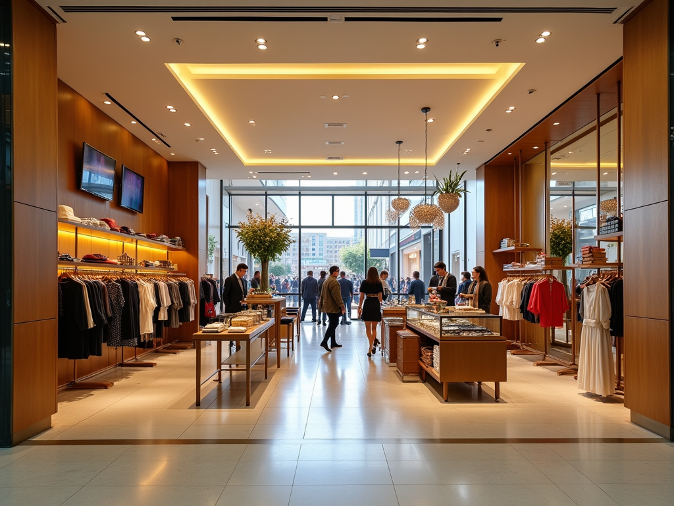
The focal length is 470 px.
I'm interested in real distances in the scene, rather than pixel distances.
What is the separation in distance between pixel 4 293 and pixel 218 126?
5194 mm

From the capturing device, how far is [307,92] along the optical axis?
21.9 feet

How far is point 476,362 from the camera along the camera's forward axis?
532 cm

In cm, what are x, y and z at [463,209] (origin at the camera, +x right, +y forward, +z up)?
(383, 1423, 132)

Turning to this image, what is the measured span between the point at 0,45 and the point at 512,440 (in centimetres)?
541

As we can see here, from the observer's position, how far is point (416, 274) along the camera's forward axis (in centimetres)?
1209

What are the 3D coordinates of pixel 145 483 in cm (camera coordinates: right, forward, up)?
(-129, 316, -155)

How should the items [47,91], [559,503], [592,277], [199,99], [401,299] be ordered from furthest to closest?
[401,299], [199,99], [592,277], [47,91], [559,503]

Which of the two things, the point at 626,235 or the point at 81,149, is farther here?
the point at 81,149

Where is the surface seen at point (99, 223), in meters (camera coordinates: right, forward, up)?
(-3.25, 6.42, 0.40)

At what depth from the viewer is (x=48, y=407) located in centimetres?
434

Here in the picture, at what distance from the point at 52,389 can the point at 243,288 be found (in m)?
4.89

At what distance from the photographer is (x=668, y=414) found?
4012 mm

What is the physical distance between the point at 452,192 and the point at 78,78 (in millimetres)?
5840

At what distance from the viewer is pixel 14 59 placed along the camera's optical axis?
155 inches

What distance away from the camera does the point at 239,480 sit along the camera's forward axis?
320 centimetres

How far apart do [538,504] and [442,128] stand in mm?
6766

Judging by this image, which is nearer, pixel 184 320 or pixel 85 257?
pixel 85 257

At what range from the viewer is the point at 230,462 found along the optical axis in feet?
11.5

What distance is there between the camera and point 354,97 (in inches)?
272

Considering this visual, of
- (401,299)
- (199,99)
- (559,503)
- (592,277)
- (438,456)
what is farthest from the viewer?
(401,299)

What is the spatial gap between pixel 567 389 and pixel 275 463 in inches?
169

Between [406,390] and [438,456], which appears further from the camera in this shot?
[406,390]
